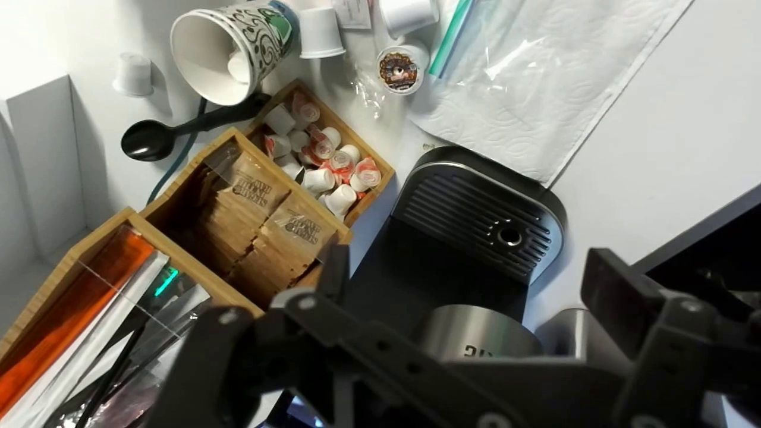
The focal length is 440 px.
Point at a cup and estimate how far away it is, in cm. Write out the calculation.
Pixel: (321, 42)
Opposite edges: (301, 34), (339, 30)
Size in the image = sqrt((339 - 301)^2 + (34 - 30)^2) = 38 px
True size: about 4.0 cm
Depth = focal length * true size / size in the image = 440 * 4.0 / 38 = 46.3 cm
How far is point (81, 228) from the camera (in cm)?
98.8
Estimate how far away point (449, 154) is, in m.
0.501
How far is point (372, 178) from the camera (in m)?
0.551
